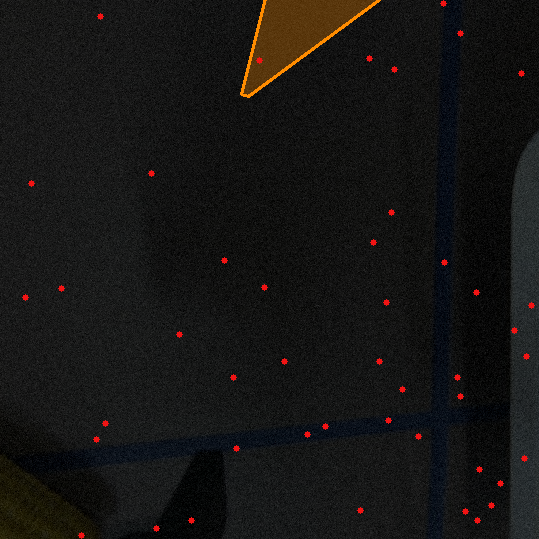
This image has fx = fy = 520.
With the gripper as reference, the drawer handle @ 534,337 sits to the right.
